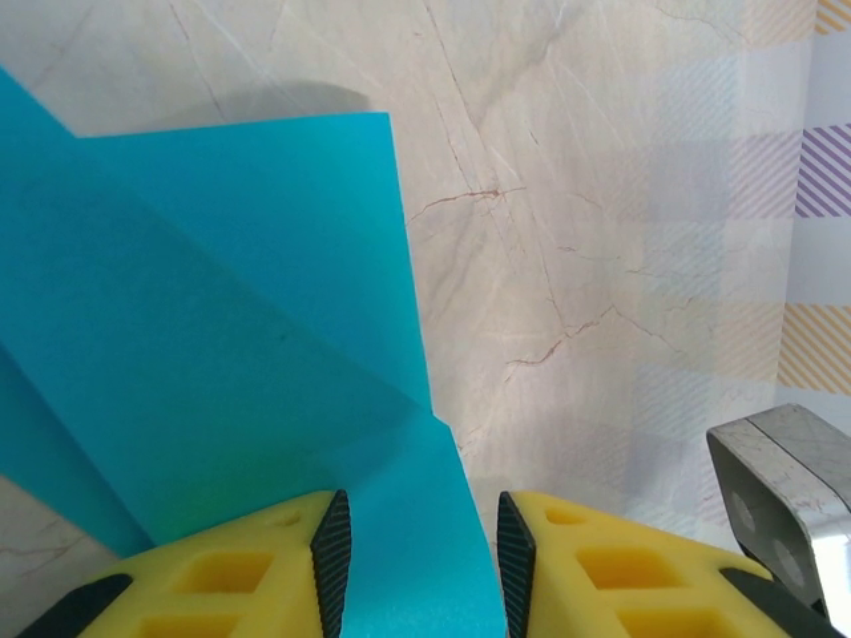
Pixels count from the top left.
The gripper tips — how far from the teal paper sheet near column 210, row 408 (millimetres)? Answer: about 41 mm
